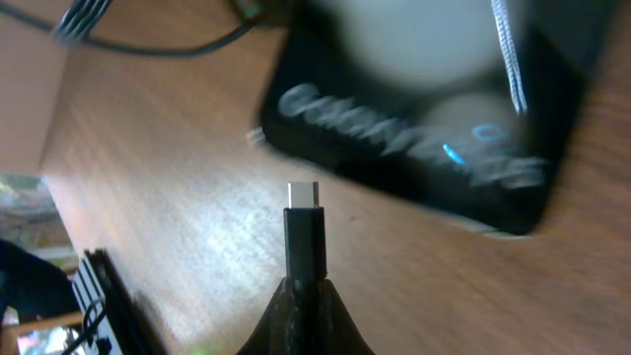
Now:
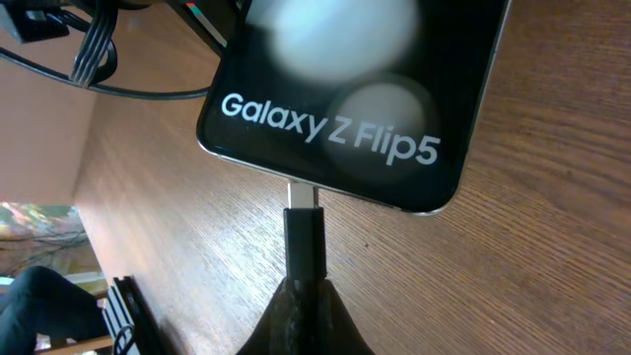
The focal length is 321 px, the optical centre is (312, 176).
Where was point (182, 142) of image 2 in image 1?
[160, 110]
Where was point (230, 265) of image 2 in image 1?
[208, 238]
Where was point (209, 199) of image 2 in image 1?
[187, 170]
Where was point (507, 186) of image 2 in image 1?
hidden
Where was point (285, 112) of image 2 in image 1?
moved
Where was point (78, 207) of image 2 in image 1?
[46, 177]
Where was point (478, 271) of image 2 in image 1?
[466, 246]
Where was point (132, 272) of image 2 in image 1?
[104, 245]
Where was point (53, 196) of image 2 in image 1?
[18, 165]
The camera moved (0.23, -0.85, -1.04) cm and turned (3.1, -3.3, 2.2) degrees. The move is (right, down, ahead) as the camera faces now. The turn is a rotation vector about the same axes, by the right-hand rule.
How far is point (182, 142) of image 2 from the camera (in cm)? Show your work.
Same point in image 1: (160, 110)
Lens distortion: small
Corrected for the turn = (160, 110) rotated by (-3.1, 3.3, -2.2) degrees = (181, 135)
Shift in y = 135 - 142 = -7 px, too small to triangulate
Estimated depth ~ 37.8 cm
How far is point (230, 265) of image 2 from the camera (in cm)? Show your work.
Same point in image 1: (208, 238)
Lens distortion: small
Corrected for the turn = (208, 238) rotated by (-3.1, 3.3, -2.2) degrees = (230, 259)
Shift in y = 259 - 265 = -6 px, too small to triangulate
Estimated depth ~ 29.8 cm
